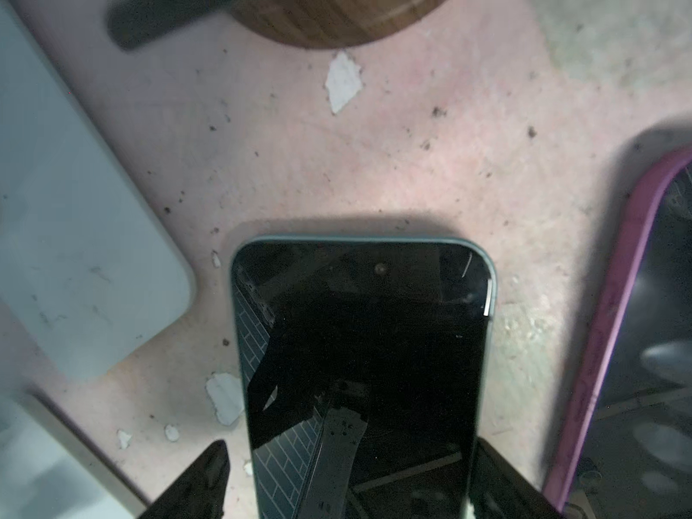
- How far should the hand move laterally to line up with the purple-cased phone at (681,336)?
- 7.8 cm to the right, approximately.
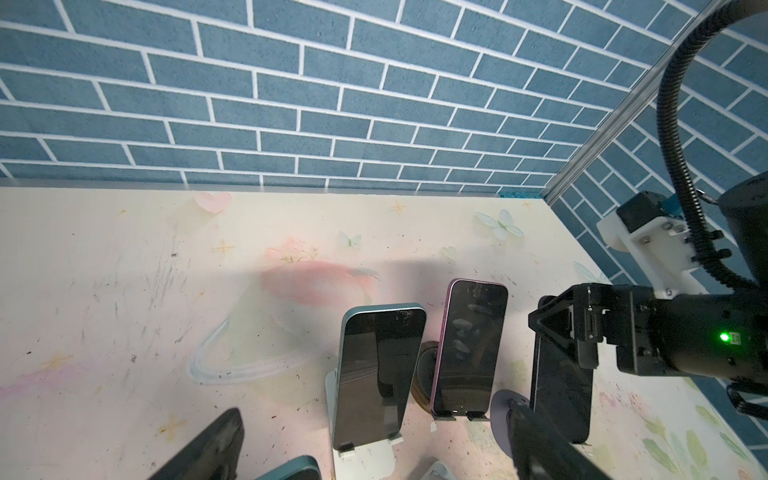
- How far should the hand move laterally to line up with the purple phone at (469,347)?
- 10.4 cm to the right, approximately.
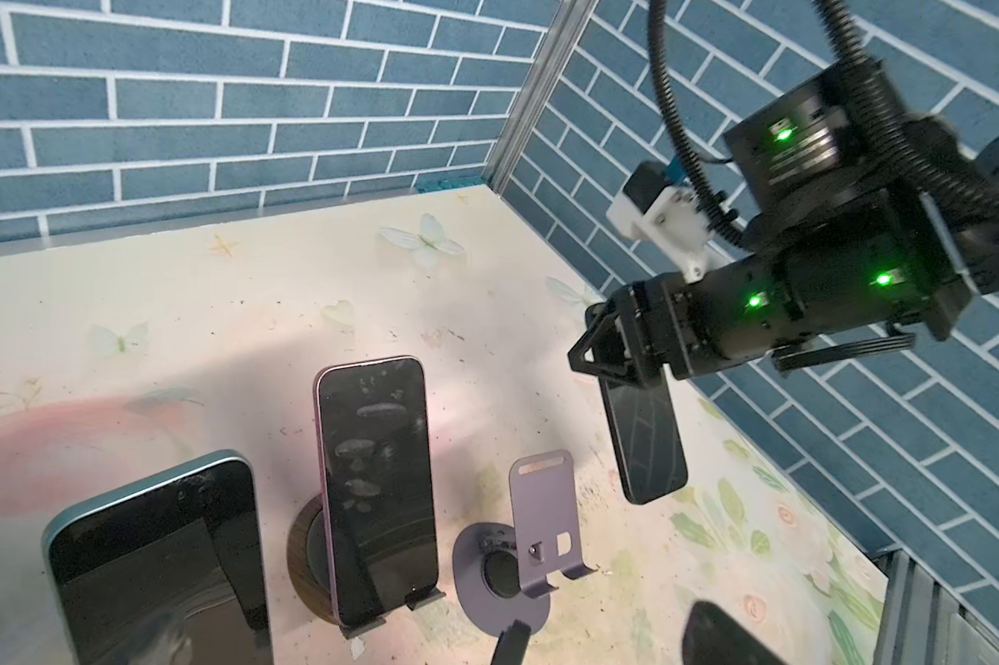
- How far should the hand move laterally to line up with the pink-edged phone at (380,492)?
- 3.3 cm to the left, approximately.
